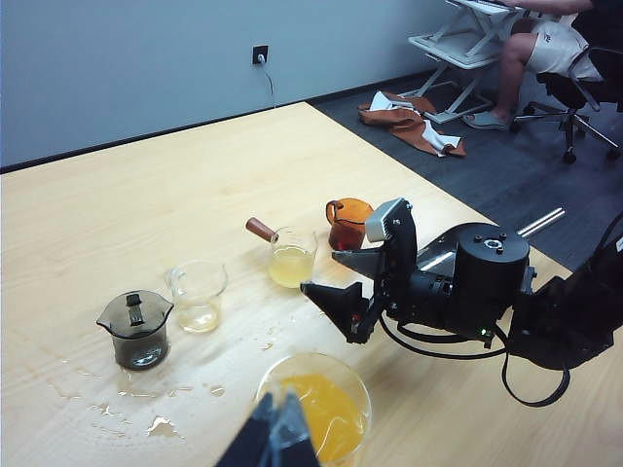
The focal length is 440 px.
If someone blew on the cup from the side facing away from the middle of the photo, which way would it drift in the image, right or left? right
Which image half, left or right, should the arm drop a lid in so it is on the other side from the cup? right
